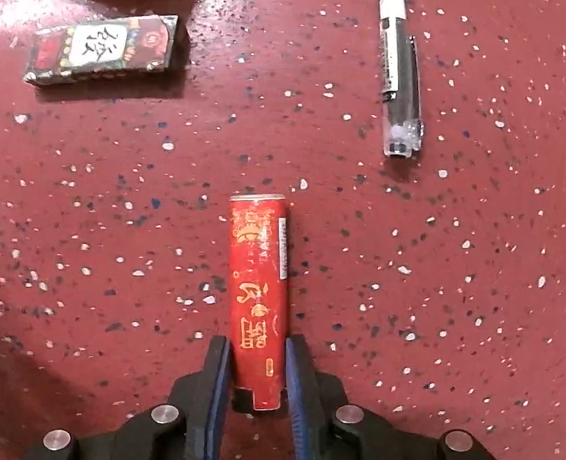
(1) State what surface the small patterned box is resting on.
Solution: The small patterned box is resting on a dark red speckled surface.
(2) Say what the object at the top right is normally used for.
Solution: It looks like a pen or marker, which is normally used for writing or drawing.
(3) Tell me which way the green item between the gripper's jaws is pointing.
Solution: The item between the gripper's jaws is red, not green, and it points up and down the photo.
(4) Let me know whether the spot at pixel column 337, row 252 is farther from the camera than 8 inches.
Solution: no
